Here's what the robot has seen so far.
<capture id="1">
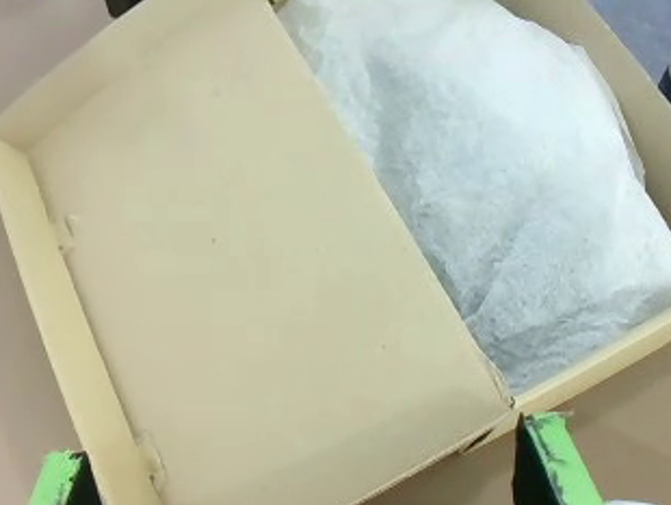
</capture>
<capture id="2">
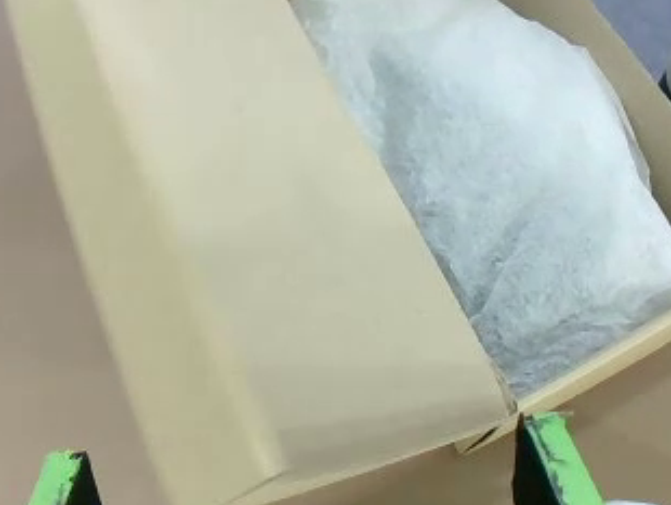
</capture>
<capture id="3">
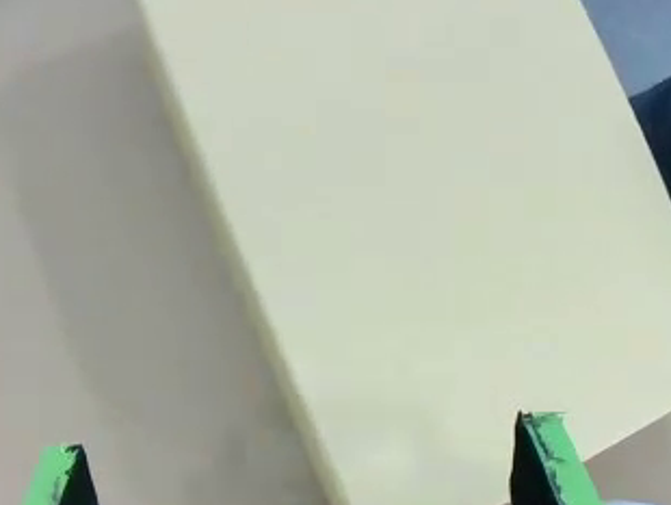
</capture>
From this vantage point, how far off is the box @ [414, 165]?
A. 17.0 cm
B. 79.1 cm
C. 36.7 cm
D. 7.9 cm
C. 36.7 cm
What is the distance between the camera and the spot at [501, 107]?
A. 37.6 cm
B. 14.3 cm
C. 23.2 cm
A. 37.6 cm
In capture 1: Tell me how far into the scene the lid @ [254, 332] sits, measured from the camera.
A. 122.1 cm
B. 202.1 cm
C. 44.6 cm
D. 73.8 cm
C. 44.6 cm
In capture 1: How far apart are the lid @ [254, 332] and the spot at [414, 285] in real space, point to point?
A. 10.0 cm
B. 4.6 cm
A. 10.0 cm
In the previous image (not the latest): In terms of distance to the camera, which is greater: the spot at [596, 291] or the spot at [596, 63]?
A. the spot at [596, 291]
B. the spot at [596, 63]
B. the spot at [596, 63]
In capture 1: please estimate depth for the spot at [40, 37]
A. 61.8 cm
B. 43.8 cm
A. 61.8 cm
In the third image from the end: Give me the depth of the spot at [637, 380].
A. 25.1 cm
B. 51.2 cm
B. 51.2 cm
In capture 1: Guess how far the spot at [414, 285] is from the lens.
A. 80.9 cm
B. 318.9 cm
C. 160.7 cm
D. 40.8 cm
D. 40.8 cm
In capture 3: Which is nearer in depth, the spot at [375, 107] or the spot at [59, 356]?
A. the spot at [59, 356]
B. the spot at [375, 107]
B. the spot at [375, 107]
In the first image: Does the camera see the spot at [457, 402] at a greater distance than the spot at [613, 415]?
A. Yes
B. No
B. No
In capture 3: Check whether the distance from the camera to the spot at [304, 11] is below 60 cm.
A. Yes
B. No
A. Yes
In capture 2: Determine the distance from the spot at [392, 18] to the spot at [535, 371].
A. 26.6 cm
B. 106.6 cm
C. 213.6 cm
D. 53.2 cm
A. 26.6 cm
